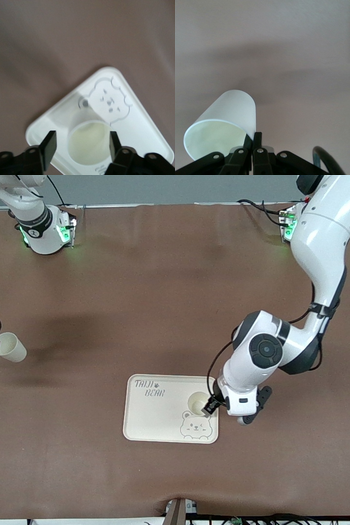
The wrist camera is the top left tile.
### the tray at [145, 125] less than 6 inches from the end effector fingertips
Nope

